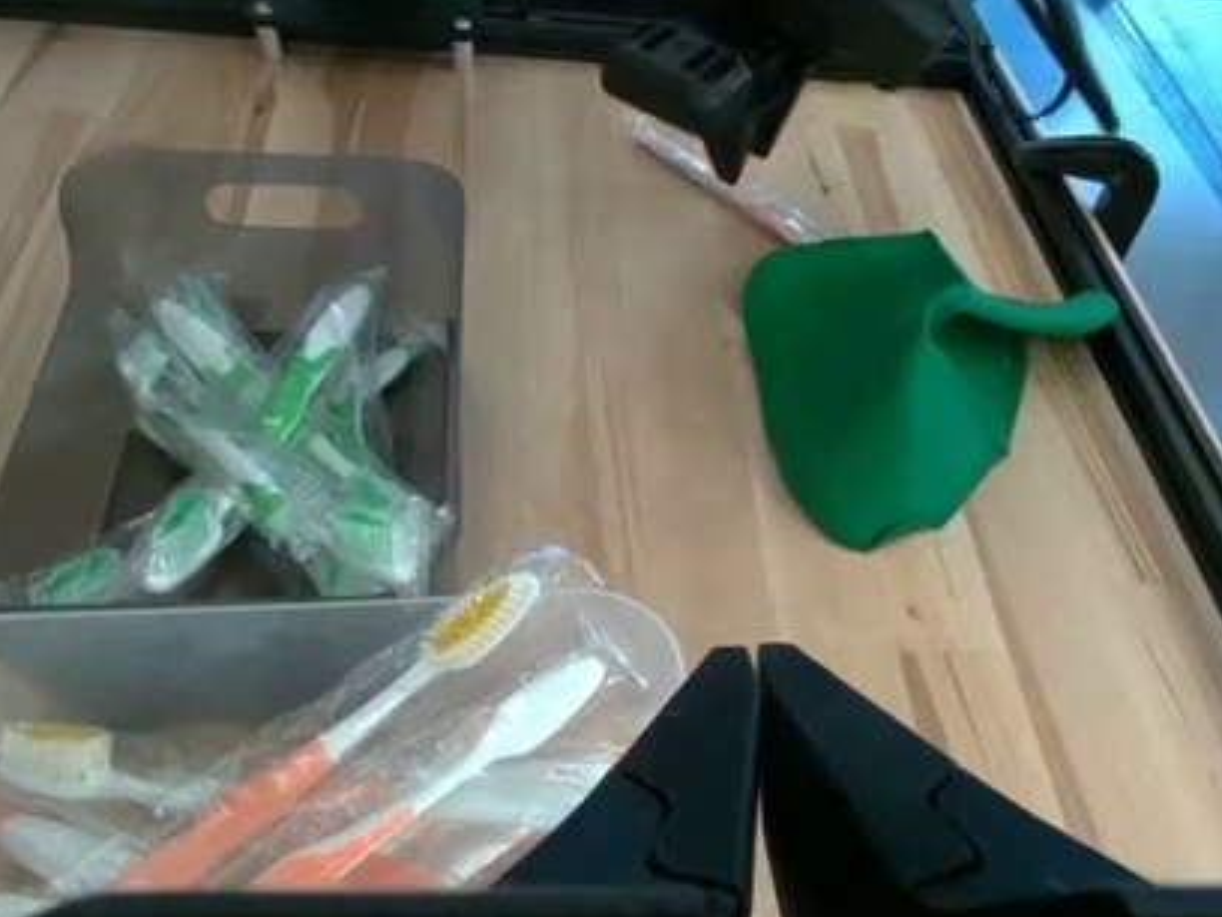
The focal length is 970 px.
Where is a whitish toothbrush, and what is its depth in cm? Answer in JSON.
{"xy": [52, 753], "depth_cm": 25.2}
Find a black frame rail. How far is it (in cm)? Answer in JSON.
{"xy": [558, 22], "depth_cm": 57.6}
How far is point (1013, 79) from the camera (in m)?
0.603
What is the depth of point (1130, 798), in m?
0.333
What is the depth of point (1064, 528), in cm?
40.5
